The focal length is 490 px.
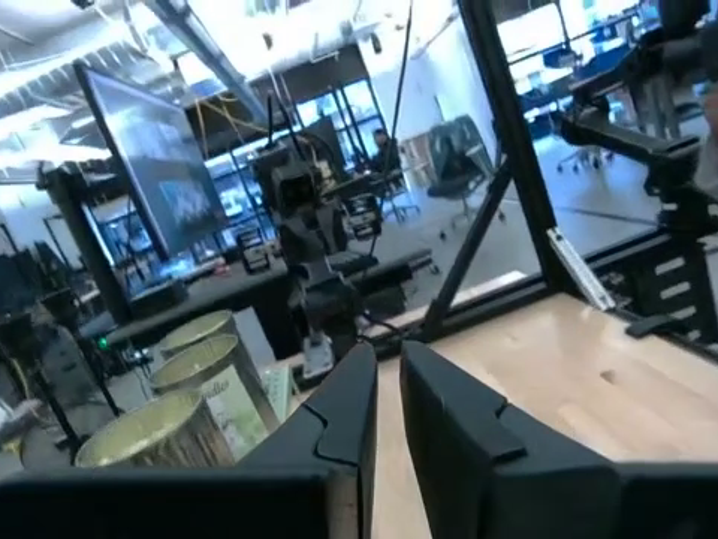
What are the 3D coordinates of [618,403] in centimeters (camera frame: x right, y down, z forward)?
(26.7, 13.8, 50.6)

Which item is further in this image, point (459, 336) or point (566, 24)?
point (566, 24)

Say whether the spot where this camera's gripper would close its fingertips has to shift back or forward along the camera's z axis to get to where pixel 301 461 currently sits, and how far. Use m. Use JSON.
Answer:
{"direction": "back", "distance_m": 0.052}

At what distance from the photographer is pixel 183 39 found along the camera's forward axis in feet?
13.145

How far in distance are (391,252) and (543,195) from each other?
1.616 feet

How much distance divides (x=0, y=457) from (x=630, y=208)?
4.843 metres

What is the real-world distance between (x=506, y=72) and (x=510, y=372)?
0.438 meters

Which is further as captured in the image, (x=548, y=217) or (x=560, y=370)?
(x=548, y=217)

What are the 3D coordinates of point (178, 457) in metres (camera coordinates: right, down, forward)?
(-0.096, 0.099, 0.250)

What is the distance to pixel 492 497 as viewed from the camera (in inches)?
2.32

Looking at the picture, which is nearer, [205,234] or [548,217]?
[548,217]

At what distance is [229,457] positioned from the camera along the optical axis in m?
0.285

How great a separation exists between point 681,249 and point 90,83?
113.8cm

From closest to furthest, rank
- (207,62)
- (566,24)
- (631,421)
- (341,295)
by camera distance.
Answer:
1. (631,421)
2. (341,295)
3. (207,62)
4. (566,24)

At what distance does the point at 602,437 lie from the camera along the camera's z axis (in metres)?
0.466

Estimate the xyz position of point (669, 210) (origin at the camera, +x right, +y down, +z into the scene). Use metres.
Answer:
(0.530, -0.101, 0.846)

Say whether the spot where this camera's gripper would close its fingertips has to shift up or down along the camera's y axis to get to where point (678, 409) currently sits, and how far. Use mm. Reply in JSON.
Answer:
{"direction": "down", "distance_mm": 113}

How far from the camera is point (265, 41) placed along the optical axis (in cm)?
485.1

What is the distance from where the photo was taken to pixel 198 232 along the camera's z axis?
1.251m

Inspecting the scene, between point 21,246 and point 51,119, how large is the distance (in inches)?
50.30

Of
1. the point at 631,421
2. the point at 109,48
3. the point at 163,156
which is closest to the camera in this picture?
the point at 631,421

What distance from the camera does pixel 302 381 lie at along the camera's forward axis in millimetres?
807

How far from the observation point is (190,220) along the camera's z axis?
1232 mm

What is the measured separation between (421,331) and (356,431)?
0.760m

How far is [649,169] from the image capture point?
0.846 metres

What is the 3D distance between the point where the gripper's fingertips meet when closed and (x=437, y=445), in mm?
32

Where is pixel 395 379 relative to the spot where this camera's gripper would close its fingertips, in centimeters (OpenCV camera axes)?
(4.9, 14.5, 61.8)
